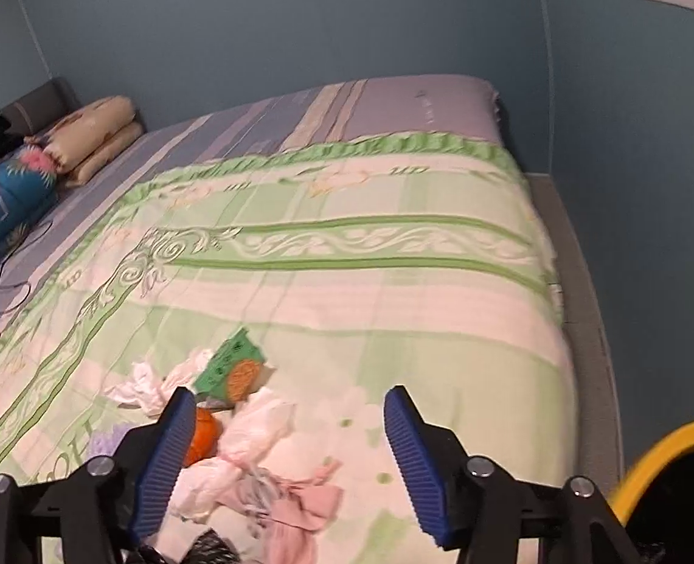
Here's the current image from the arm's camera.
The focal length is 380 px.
The real-world distance between the point at [529, 101] and the point at [340, 300] is approximately 141.6 cm.
The point at [529, 101] sits 130.8 cm from the camera.
Along the camera's viewing axis, the point at [431, 379] is 31.9 cm out.
Straight-line distance, the point at [104, 348] to the point at [451, 20]: 154.4 cm.
Of the point at [416, 550] and the point at [104, 348], the one with the larger depth is the point at [104, 348].
